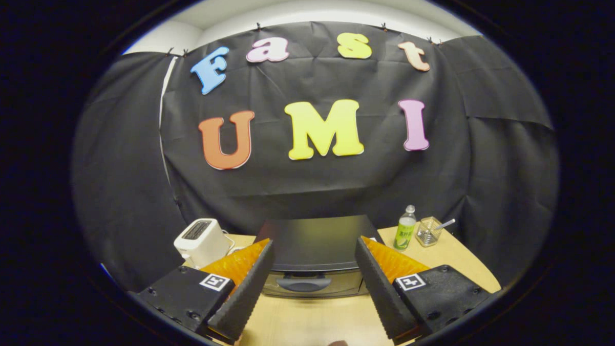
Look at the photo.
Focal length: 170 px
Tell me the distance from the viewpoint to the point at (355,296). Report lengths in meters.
0.300 m

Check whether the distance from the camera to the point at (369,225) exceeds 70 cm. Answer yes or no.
No

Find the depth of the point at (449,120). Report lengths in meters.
0.681 m

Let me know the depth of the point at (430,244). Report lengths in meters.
0.451 m

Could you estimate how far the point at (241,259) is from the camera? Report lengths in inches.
4.0 in

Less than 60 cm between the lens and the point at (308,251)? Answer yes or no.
Yes

